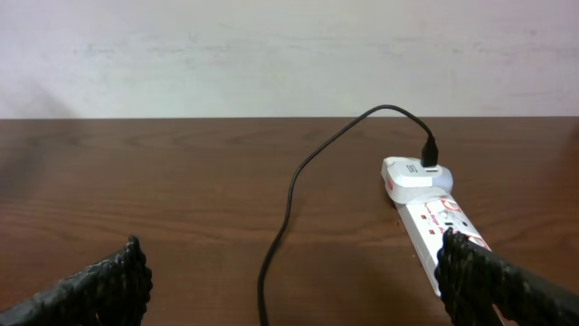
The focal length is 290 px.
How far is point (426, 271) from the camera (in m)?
0.28
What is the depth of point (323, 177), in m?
0.42
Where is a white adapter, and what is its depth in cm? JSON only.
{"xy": [419, 186], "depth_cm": 31.8}
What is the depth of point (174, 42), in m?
0.55
